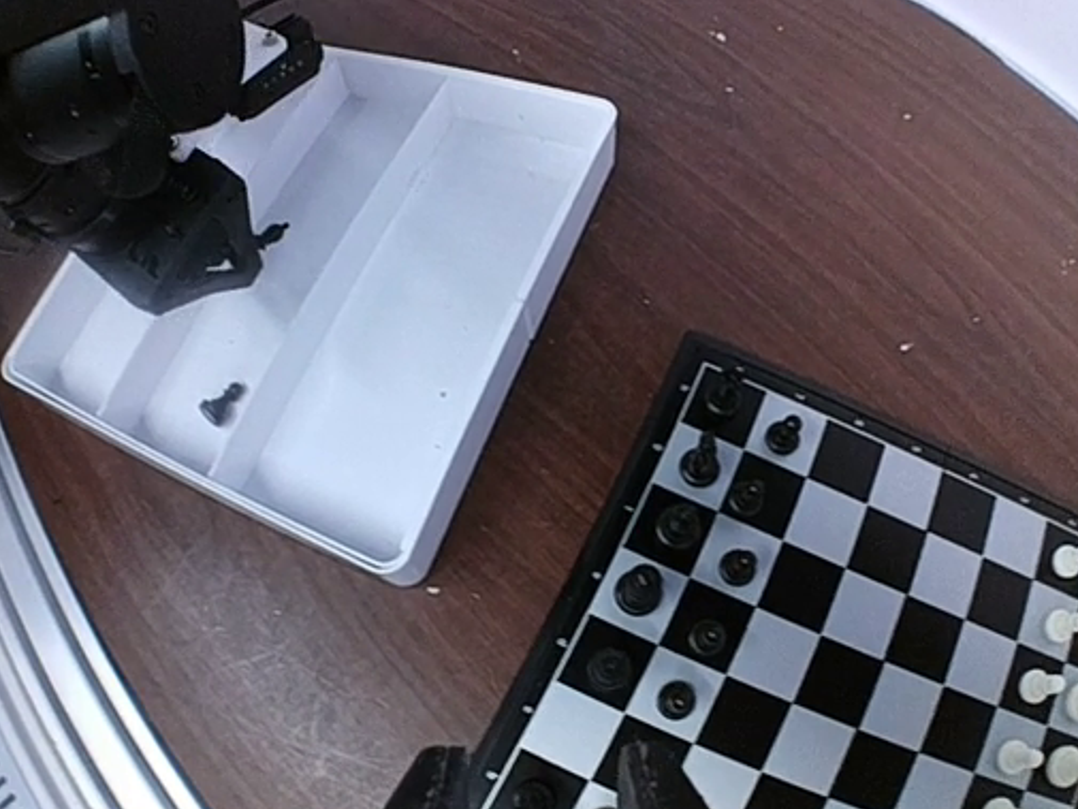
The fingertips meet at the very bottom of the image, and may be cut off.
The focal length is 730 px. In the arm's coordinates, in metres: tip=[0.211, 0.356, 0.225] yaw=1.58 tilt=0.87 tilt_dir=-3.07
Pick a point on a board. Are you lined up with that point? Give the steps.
Board: at (846, 701)
Spot straight below the gripper: (580, 739)
Error right in the image ≈ 0.113 m
Error up in the image ≈ 0.006 m
Image right, in the arm's axes = (cos(yaw), sin(yaw)) = (cos(1.58), sin(1.58)) = (-0.009, 1.000)
Image up, in the arm's axes = (-sin(yaw), cos(yaw)) = (-1.000, -0.009)
Move = error right × image right + error up × image up = 0.113 × (-0.009, 1.000) + 0.006 × (-1.000, -0.009) = (-0.007, 0.113) m
Goal = tip + move = (0.211, 0.356) + (-0.007, 0.113) = (0.204, 0.469) m
Distance to move = √((-0.007)² + 0.113²) = 0.113 m
Lined up (within 0.02 m)? 0.113 ≥ 0.02, so no
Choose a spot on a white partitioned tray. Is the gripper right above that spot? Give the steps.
White partitioned tray: at (432, 188)
Spot straight below the gripper: (580, 739)
Error right in the image ≈ -0.072 m
Error up in the image ≈ 0.290 m
Image right, in the arm's axes = (cos(yaw), sin(yaw)) = (cos(1.58), sin(1.58)) = (-0.009, 1.000)
Image up, in the arm's axes = (-sin(yaw), cos(yaw)) = (-1.000, -0.009)
Move = error right × image right + error up × image up = -0.072 × (-0.009, 1.000) + 0.290 × (-1.000, -0.009) = (-0.289, -0.075) m
Goal = tip + move = (0.211, 0.356) + (-0.289, -0.075) = (-0.078, 0.281) m
Distance to move = √((-0.289)² + (-0.075)²) = 0.299 m
Lined up (within 0.02 m)? 0.299 ≥ 0.02, so no
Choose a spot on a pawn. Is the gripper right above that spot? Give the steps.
Pawn: at (1068, 558)
Spot straight below the gripper: (580, 739)
Error right in the image ≈ 0.240 m
Error up in the image ≈ 0.054 m
Image right, in the arm's axes = (cos(yaw), sin(yaw)) = (cos(1.58), sin(1.58)) = (-0.009, 1.000)
Image up, in the arm's axes = (-sin(yaw), cos(yaw)) = (-1.000, -0.009)
Move = error right × image right + error up × image up = 0.240 × (-0.009, 1.000) + 0.054 × (-1.000, -0.009) = (-0.056, 0.240) m
Goal = tip + move = (0.211, 0.356) + (-0.056, 0.240) = (0.155, 0.596) m
Distance to move = √((-0.056)² + 0.240²) = 0.246 m
Lined up (within 0.02 m)? 0.246 ≥ 0.02, so no
